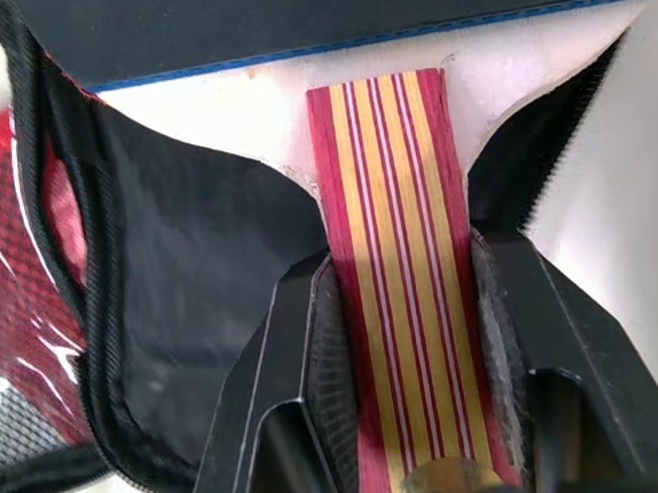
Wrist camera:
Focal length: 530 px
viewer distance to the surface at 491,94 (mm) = 94
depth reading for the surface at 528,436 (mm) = 64
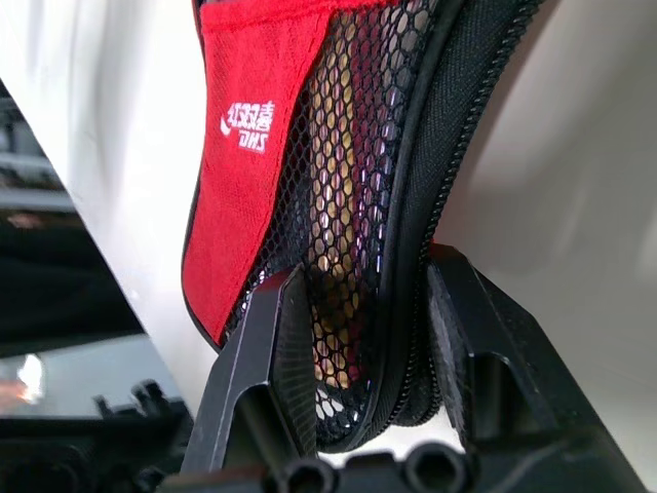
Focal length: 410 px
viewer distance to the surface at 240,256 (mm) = 131
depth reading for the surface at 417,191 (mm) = 78
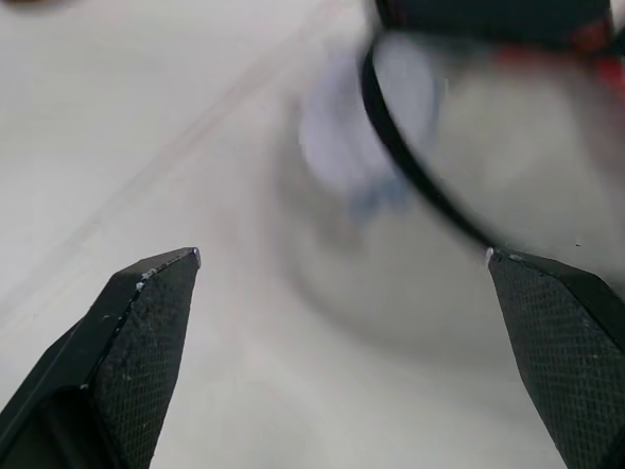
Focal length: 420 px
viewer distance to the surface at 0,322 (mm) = 218
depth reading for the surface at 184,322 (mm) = 90
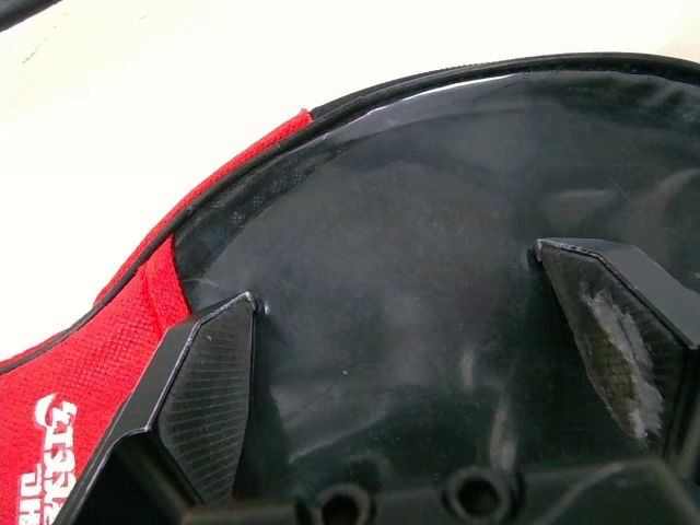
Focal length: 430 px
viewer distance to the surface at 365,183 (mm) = 109
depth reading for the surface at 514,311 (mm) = 99
